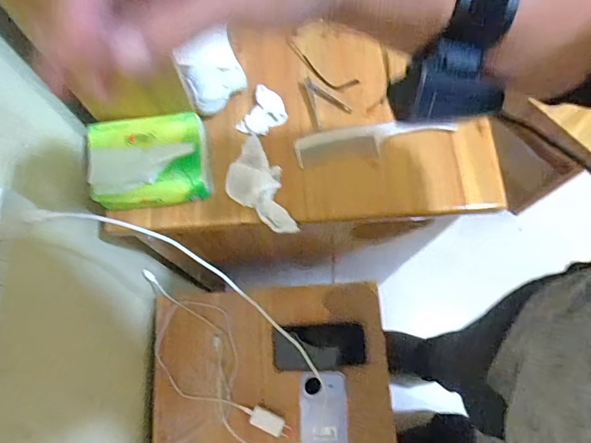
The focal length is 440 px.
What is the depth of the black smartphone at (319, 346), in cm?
75.1
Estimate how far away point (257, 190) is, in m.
0.543
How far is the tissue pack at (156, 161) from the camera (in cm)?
52.9
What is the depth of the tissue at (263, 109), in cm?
58.6
